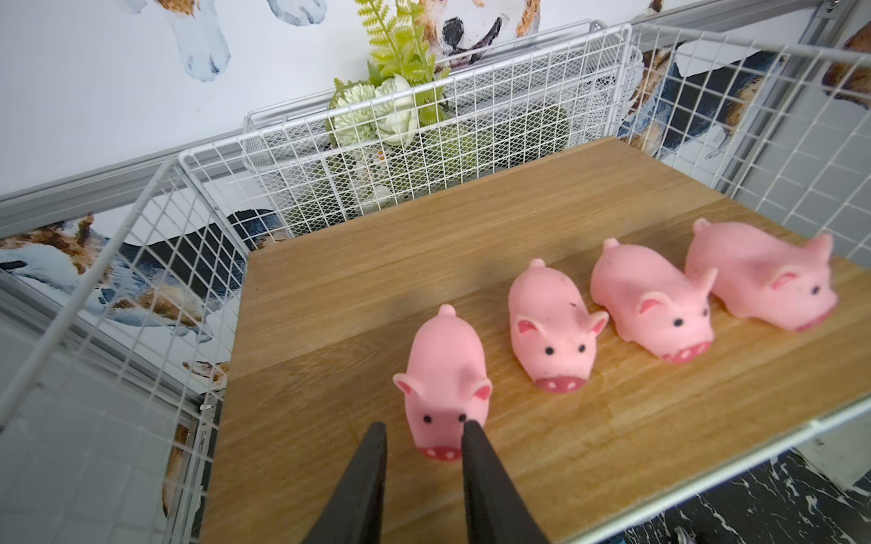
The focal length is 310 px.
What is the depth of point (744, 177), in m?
0.621
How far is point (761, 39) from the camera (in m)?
0.470
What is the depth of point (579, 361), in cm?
10.8
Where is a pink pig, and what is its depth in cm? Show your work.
Pixel: (772, 284)
Endpoints: (757, 317), (767, 233)
Apparent size = √((767 - 757)² + (317 - 233)²) = 85 px
Real size ≈ 3.1 cm
Distance from the camera = focal length · real size / apparent size = 310 · 3.1 / 85 = 11.3 cm
